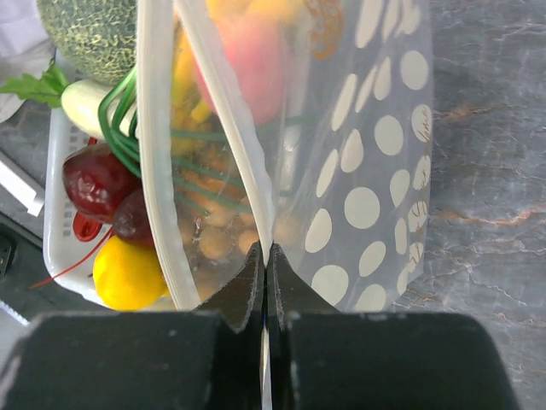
<question>Which is farther away in this picture, point (x=533, y=107) or point (x=311, y=305)?</question>
<answer>Point (x=533, y=107) is more distant.</answer>
<question>Check which of point (x=41, y=161) and point (x=128, y=270) is farther from the camera.</question>
<answer>I think point (x=41, y=161).</answer>
<question>So how far away from us is point (x=66, y=166) in this picture?</question>
<answer>Its depth is about 30.0 cm.</answer>
<question>Is point (x=452, y=117) nearer than 20 cm to the camera or not?</question>
<answer>no</answer>
<question>distance point (x=452, y=117) and point (x=128, y=270)</question>
<answer>About 33.5 cm apart.</answer>
